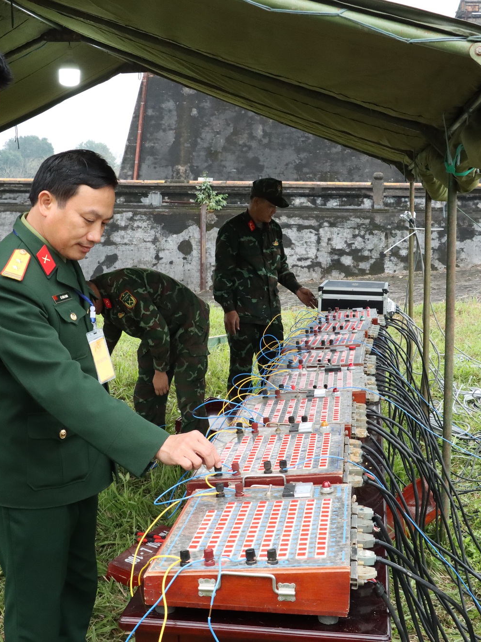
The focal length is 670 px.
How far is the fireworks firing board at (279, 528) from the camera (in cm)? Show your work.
Edge pixels: (149, 564), (376, 576)
Physical span: about 39.6 cm
Apparent span = sqrt((376 - 149)^2 + (576 - 564)^2) = 227 px
Distance from the camera = focal length * physical span / apparent span = 670 * 39.6 / 227 = 116.9 cm
